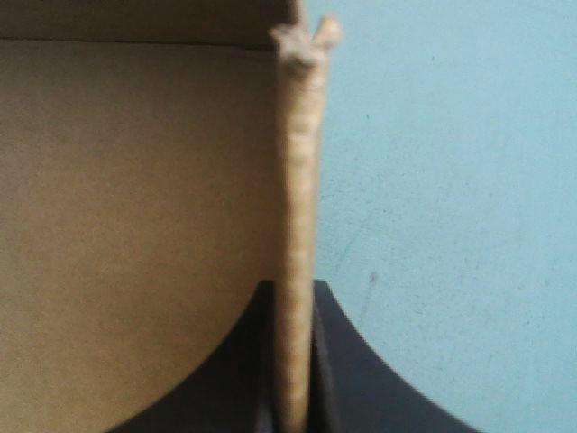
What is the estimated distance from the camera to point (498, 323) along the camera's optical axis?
372 mm

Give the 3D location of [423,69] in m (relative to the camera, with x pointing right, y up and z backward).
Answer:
(0.126, 0.117, -0.417)

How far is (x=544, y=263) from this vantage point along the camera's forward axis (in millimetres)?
384

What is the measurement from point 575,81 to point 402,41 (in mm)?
166

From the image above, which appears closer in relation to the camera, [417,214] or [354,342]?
[354,342]

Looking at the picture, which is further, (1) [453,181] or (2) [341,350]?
(1) [453,181]

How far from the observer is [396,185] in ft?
1.292

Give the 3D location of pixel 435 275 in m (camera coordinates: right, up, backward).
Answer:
(0.125, -0.068, -0.379)

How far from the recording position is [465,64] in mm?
420

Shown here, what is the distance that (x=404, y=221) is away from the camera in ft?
1.270

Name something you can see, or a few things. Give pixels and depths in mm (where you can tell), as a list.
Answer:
- wall [134, 226]
- bench cover [451, 180]: 397 mm

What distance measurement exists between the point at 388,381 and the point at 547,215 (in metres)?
0.382

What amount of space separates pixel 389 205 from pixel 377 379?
0.324m

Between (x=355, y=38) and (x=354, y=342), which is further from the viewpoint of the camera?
(x=355, y=38)

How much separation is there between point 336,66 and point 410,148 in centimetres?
10.2

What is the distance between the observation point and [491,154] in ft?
1.322

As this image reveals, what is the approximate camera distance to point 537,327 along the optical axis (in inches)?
14.68

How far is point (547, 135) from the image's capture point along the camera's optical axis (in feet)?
1.342
